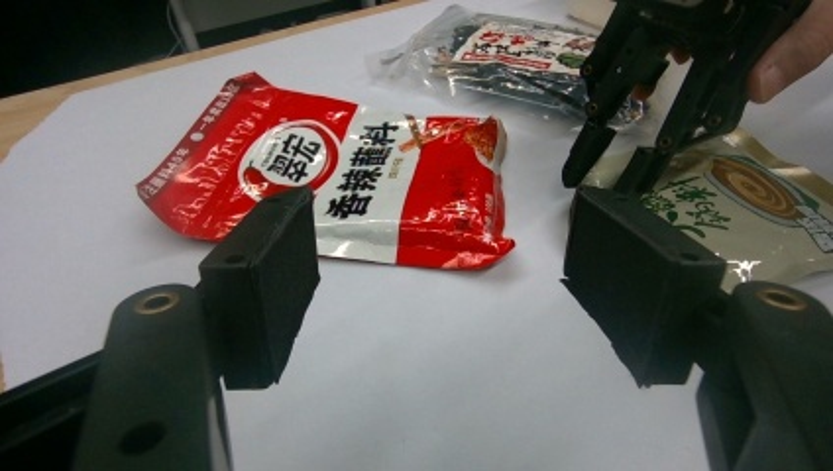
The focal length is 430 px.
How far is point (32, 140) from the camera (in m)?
0.33
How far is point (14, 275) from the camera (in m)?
0.23
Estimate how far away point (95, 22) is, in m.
1.64
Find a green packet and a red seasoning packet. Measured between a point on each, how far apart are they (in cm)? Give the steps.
Green packet: at (747, 201), depth ≈ 25.5 cm
Red seasoning packet: at (399, 171), depth ≈ 27.8 cm
Difference across the image ≈ 21.2 cm
Depth difference = 27.8 - 25.5 = 2.3 cm
Total distance = √(difference across the image² + depth difference²) = √(21.2² + 2.3²) = 21.3 cm
